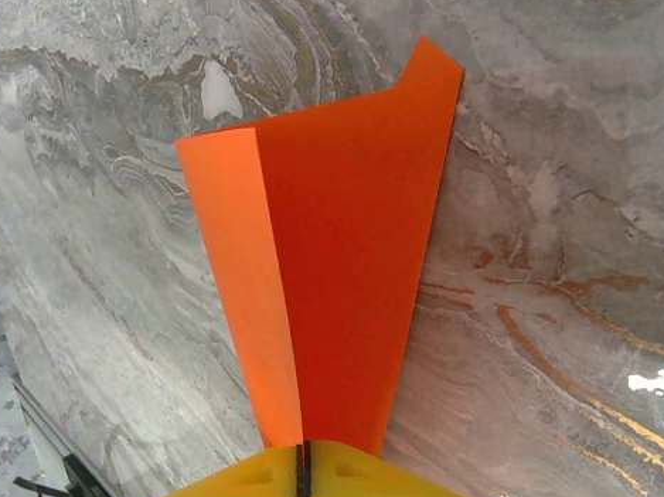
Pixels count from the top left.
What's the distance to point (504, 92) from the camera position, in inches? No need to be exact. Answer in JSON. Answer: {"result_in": 4}
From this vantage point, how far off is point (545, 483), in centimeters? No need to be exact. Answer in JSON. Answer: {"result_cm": 12}
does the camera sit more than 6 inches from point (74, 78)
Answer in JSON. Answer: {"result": true}
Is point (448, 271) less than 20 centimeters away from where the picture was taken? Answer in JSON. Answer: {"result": true}
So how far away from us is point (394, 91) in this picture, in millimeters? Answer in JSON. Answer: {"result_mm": 105}
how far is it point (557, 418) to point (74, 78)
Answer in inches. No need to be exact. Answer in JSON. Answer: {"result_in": 9}
